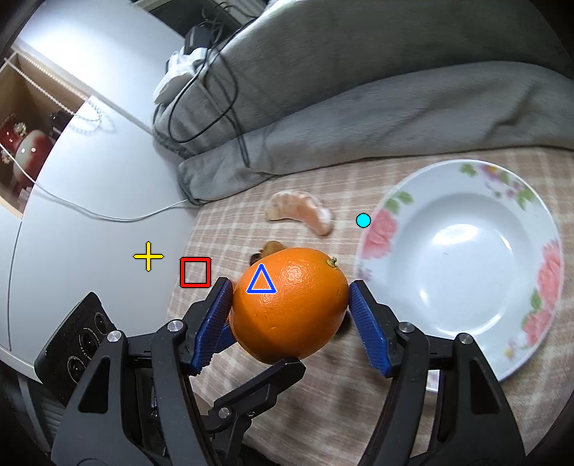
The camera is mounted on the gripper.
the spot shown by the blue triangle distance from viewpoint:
4.6 inches.
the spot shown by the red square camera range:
15.5 inches.
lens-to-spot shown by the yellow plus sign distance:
16.2 inches.
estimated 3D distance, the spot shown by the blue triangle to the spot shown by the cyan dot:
5.8 inches.
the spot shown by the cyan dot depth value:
8.8 inches.
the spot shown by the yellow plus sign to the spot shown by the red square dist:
5.2 inches.
